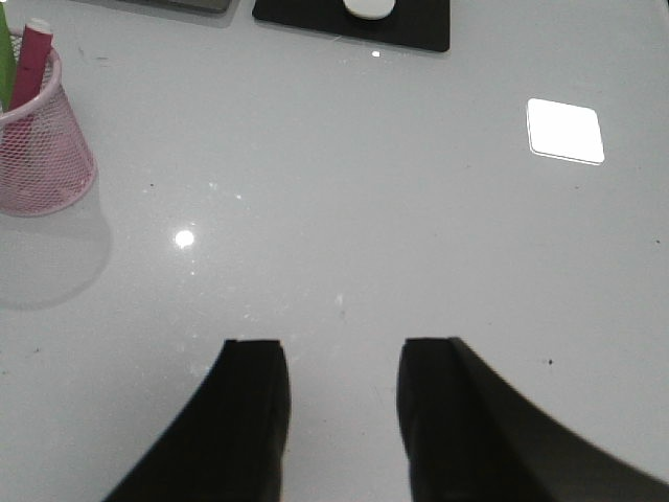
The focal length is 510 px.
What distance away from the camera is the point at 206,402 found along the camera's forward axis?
0.286 ft

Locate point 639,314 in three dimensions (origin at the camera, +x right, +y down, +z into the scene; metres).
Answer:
(0.234, 0.057, 0.395)

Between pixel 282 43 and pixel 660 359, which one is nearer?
pixel 660 359

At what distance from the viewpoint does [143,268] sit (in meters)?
0.37

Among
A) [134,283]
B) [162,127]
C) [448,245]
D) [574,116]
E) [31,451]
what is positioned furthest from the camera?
[574,116]

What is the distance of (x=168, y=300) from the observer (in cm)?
35.9

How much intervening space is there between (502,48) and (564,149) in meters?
0.14

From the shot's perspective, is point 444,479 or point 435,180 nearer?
point 444,479

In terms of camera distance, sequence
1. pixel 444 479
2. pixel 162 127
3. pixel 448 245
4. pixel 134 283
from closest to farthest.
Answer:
1. pixel 444 479
2. pixel 134 283
3. pixel 448 245
4. pixel 162 127

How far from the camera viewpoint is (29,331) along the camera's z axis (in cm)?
33.8

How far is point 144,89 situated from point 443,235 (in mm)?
294

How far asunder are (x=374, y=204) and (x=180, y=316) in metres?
0.18

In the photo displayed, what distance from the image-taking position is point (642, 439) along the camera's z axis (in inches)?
13.52

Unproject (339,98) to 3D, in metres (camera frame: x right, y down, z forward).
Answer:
(0.008, -0.133, 0.487)

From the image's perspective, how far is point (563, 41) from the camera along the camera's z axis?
57.5 centimetres

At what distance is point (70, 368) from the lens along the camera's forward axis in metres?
0.33

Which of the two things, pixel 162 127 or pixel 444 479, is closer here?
pixel 444 479

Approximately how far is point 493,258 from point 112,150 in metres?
0.32

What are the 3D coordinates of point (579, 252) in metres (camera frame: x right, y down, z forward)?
(0.201, 0.011, 0.420)

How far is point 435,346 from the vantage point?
10.8 centimetres

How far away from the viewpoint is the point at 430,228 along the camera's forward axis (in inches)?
16.42

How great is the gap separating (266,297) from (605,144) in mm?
356

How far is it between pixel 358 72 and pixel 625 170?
0.873 ft
